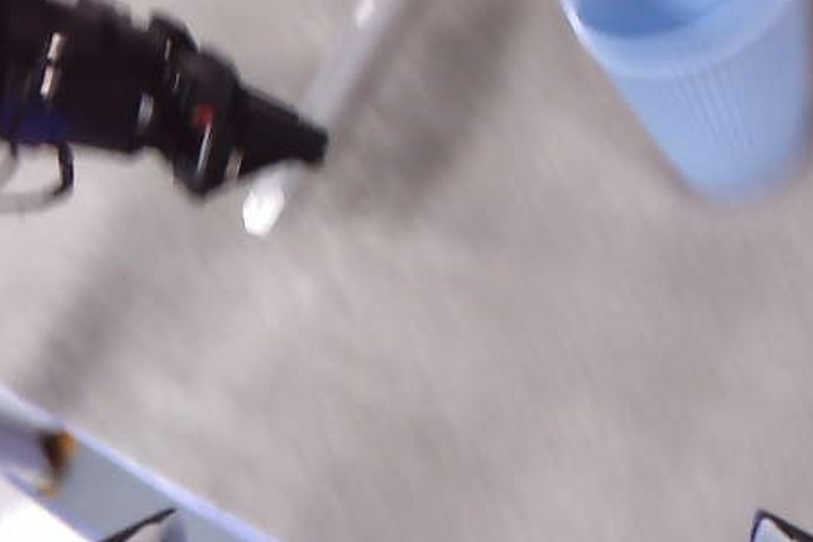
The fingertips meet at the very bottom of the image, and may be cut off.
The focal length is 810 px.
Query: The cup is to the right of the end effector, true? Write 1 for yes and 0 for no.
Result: 1
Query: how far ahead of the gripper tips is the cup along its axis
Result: about 162 mm
